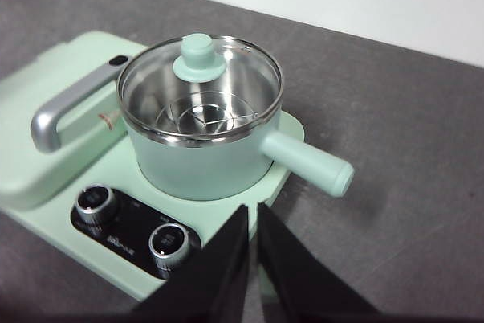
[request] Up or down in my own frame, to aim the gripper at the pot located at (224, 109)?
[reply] For pointing at the pot located at (224, 109), the required vertical shift in the gripper's own frame is down.
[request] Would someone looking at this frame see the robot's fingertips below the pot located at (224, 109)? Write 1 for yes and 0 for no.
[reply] 1.
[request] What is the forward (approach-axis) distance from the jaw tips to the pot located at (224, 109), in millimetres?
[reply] The pot located at (224, 109) is 263 mm ahead.
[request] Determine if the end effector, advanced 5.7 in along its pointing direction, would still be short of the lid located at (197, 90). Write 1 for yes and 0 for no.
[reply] 1
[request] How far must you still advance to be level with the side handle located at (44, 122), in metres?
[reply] Something like 0.210 m.
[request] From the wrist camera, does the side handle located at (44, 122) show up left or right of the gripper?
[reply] The side handle located at (44, 122)? left.
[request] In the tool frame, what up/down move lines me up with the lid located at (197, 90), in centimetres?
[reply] The TCP, moving up or down in the gripper's own frame to center on the lid located at (197, 90), needs to go 2.5 cm down.
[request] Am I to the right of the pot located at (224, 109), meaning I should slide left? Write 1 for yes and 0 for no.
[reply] 1
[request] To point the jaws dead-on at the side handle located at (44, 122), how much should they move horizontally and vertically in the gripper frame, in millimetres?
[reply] It's 190 mm left and 43 mm down in the gripper's frame.
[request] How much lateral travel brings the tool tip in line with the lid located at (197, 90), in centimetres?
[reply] It's 5.5 cm left.
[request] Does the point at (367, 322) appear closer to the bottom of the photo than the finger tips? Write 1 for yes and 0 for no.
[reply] 1.
